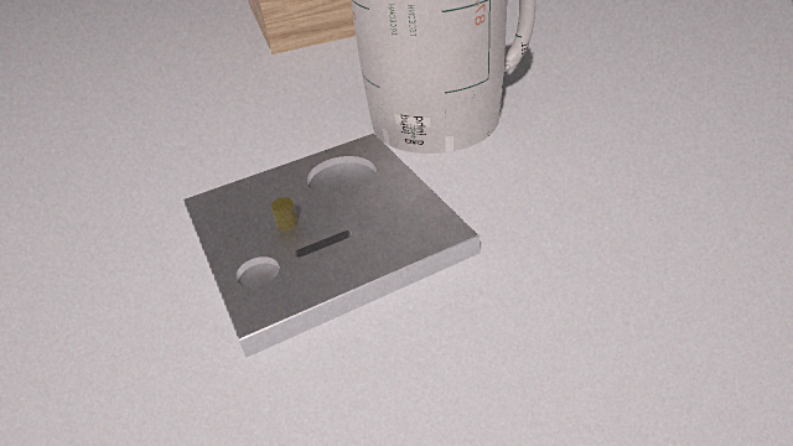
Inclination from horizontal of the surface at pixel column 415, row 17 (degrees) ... 90
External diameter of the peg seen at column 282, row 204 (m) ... 0.011
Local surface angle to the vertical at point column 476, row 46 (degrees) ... 1
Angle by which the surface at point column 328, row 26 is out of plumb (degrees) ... 0
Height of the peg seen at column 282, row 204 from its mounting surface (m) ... 0.012
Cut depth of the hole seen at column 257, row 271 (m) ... 0.004
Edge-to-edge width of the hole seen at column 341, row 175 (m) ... 0.038
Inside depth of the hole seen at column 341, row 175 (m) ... 0.004
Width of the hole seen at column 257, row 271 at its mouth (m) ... 0.019
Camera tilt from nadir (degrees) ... 51
